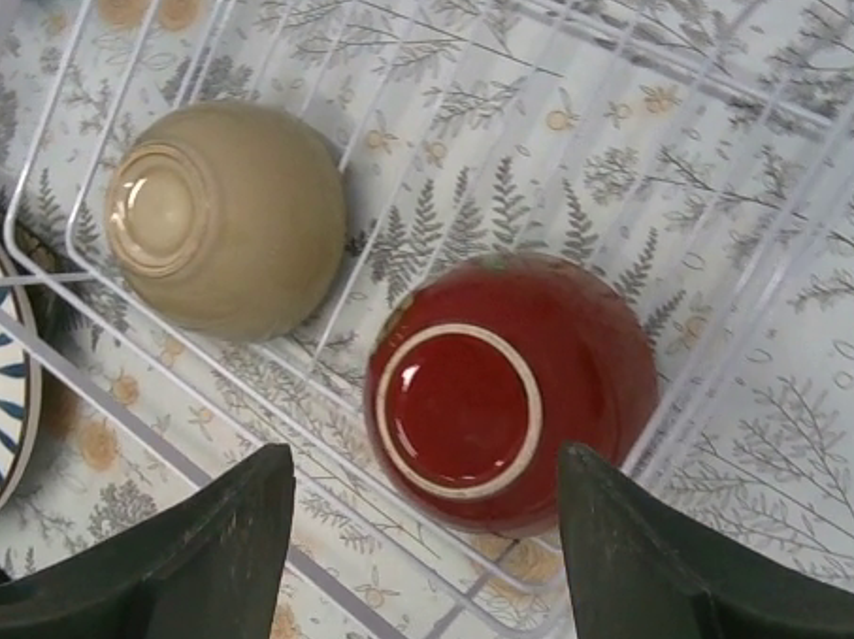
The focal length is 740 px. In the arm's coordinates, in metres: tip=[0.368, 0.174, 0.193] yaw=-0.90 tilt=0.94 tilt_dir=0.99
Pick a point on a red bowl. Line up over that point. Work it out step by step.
Red bowl: pixel (515, 357)
Spot straight below the gripper: (544, 426)
Offset right in the image ~ -0.009 m
Offset up in the image ~ 0.022 m
Image right, in the arm's axes = (cos(yaw), sin(yaw)) = (cos(-0.90), sin(-0.90)) = (0.622, -0.783)
Image up, in the arm's axes = (-sin(yaw), cos(yaw)) = (0.783, 0.622)
Move = offset right * image right + offset up * image up = -0.009 * (0.622, -0.783) + 0.022 * (0.783, 0.622) = (0.012, 0.021) m
Goal = tip + move = (0.368, 0.174) + (0.012, 0.021) = (0.380, 0.195) m
Length of the move = sqrt(0.012**2 + 0.021**2) = 0.024 m
Already lined up (within 0.02 m)? 0.024 >= 0.02, so no
